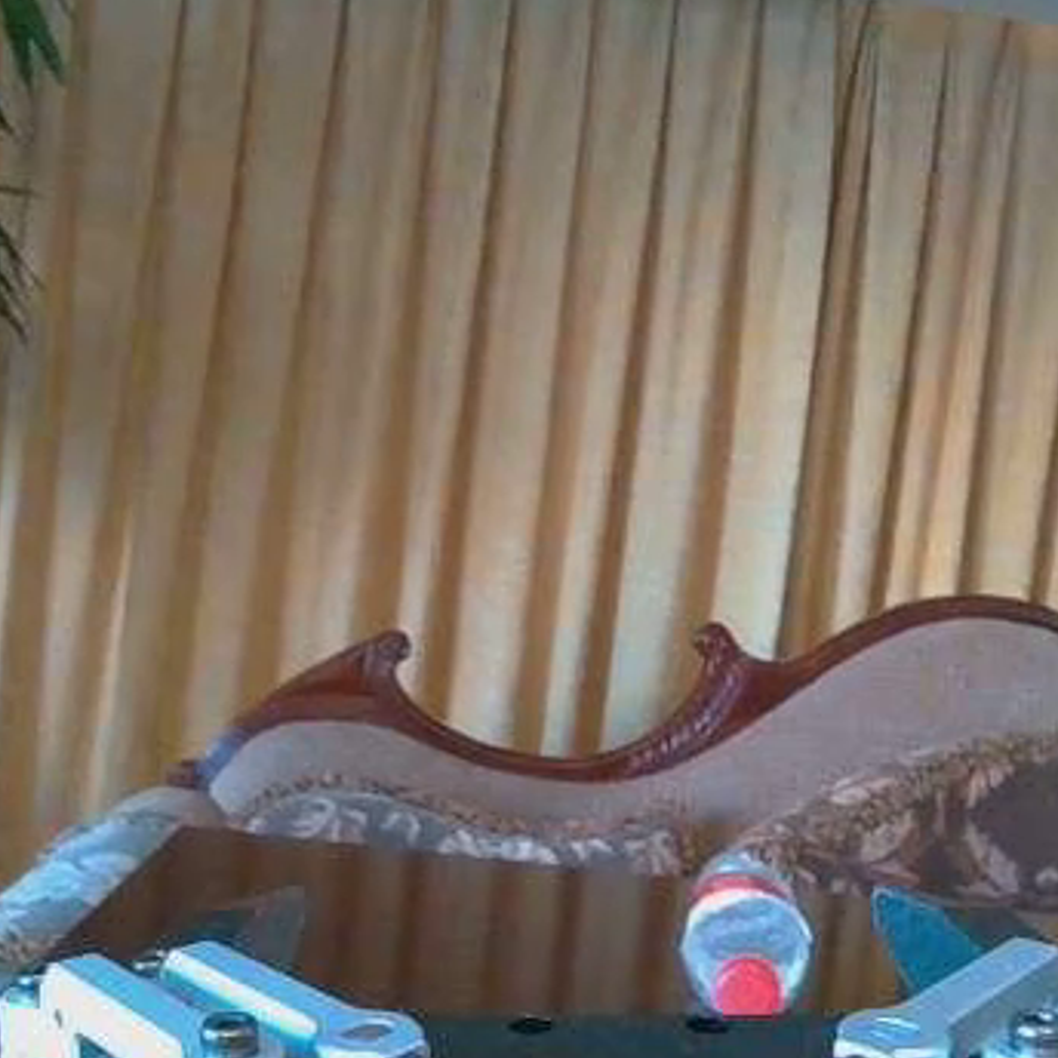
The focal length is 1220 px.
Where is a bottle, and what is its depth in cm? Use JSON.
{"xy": [742, 942], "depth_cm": 66.7}
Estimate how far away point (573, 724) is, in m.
2.66
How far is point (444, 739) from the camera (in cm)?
210.0
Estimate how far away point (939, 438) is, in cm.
272.2
